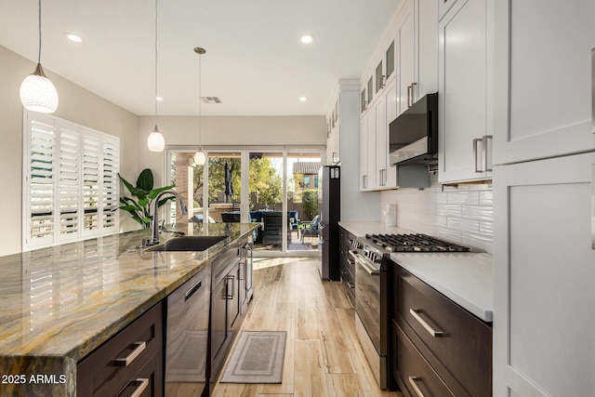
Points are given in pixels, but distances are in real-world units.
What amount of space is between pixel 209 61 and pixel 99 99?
249cm

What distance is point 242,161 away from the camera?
235 inches

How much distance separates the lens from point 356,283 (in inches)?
101

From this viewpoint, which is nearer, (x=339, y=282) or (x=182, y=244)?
(x=182, y=244)

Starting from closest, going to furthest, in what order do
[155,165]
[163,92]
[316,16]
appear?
[316,16] < [163,92] < [155,165]

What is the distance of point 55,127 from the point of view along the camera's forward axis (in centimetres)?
405

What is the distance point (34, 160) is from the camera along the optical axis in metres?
3.75

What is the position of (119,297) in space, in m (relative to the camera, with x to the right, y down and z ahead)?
(-0.54, 0.30, 0.93)

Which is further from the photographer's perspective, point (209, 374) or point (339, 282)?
point (339, 282)

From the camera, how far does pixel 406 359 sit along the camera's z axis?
161cm

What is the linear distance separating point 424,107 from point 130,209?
16.2 feet

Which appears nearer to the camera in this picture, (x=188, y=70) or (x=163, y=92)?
(x=188, y=70)

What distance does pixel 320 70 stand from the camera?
3.87 meters

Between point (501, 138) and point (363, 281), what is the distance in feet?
5.45

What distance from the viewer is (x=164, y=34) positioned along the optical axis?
9.90 ft

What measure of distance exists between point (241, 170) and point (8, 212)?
3.39m

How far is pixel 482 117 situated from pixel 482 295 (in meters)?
0.80

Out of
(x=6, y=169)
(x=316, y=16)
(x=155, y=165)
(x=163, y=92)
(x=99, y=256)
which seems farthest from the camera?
(x=155, y=165)

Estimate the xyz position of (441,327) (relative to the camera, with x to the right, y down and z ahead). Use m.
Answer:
(0.57, 0.51, 1.21)

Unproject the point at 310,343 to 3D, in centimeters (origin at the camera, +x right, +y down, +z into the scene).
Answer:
(11, 118, 247)

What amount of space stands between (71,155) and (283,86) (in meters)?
3.18

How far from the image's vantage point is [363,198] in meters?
4.18

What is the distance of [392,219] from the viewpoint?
11.5 ft
